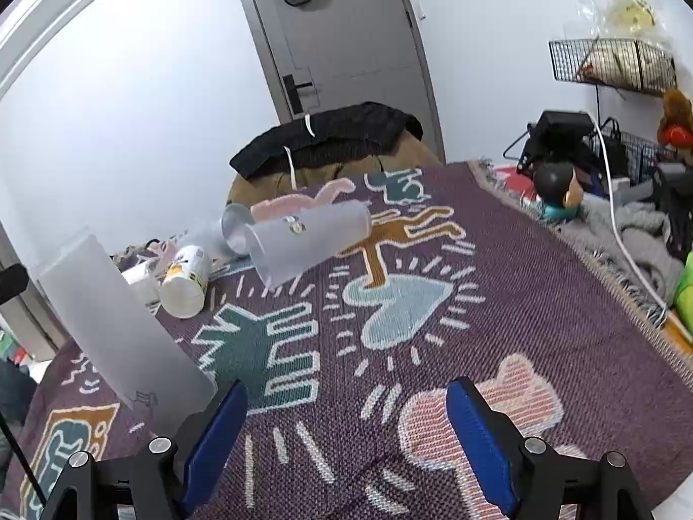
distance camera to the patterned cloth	16.5 centimeters
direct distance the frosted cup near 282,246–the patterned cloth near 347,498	25.9 centimeters
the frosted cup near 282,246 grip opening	6.7 centimeters
